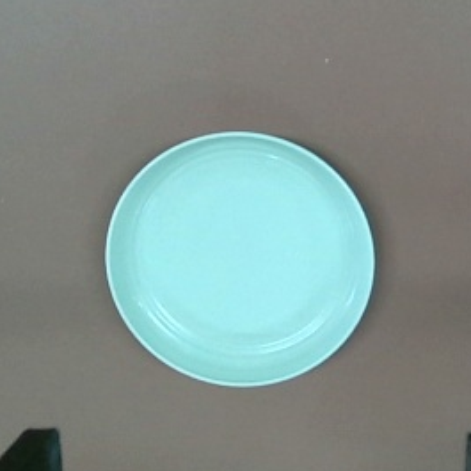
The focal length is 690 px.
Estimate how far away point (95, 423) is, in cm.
57.3
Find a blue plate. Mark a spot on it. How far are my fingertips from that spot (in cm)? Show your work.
Where the fingertips would meet: pixel (269, 448), depth ~ 16.4 cm
Blue plate: pixel (237, 240), depth ~ 52.7 cm
Ahead = object depth - fingertip depth = 52.7 - 16.4 = 36.3 cm
Right of the fingertips ~ -4.9 cm
Down from the fingertips ~ -2.7 cm
Distance = sqrt(ahead**2 + right**2 + down**2) = sqrt(36.3**2 + (-4.9)**2 + (-2.7)**2) = 36.7 cm
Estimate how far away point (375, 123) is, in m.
0.51
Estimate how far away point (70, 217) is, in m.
0.53
